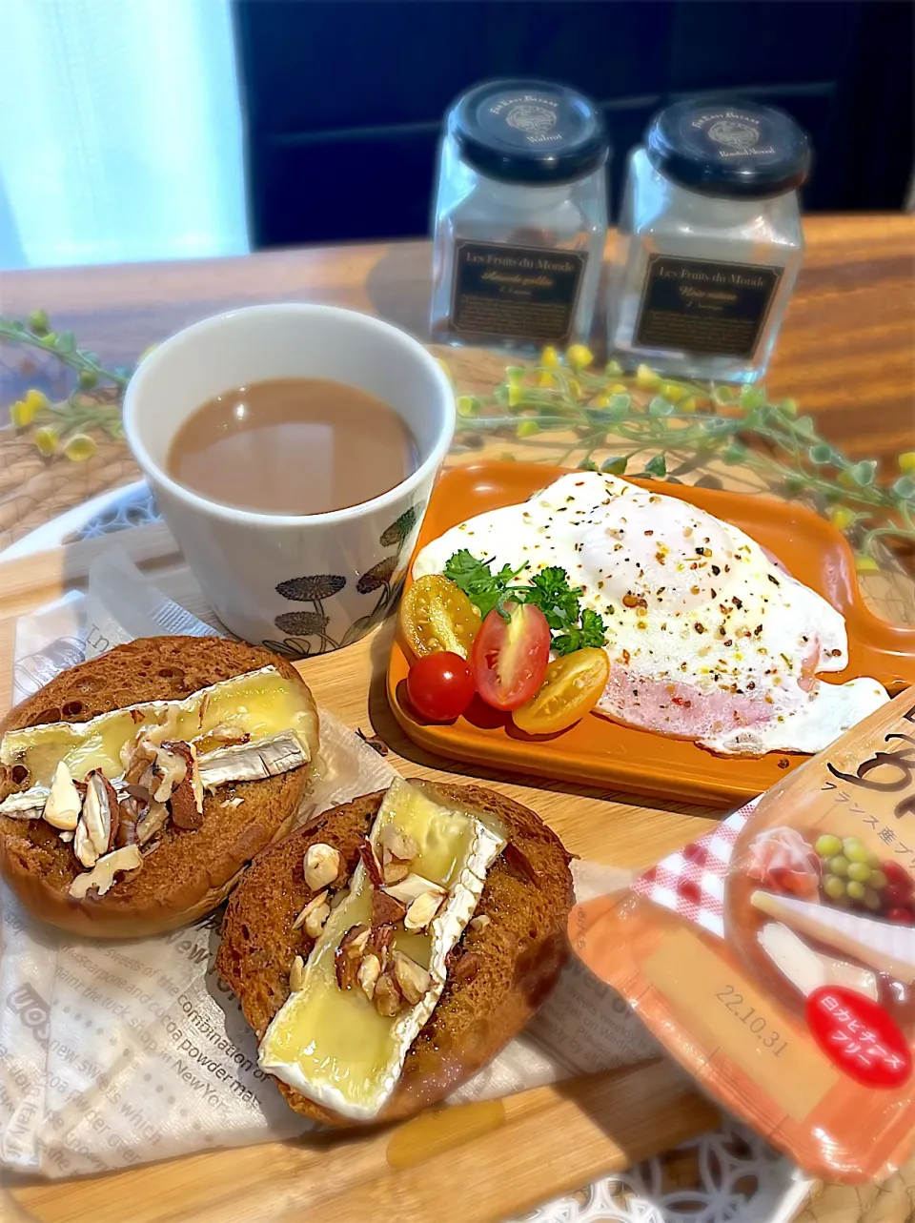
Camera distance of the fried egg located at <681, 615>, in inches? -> Approx. 15.9 inches
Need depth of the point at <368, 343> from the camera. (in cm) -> Approx. 38.6 centimeters
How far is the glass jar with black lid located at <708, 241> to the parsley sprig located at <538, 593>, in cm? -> Approx. 14.2 centimeters
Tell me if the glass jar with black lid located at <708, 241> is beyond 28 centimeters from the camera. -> Yes
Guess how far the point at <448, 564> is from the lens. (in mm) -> Approx. 403 millimeters
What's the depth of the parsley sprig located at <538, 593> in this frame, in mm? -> Approx. 397 millimeters
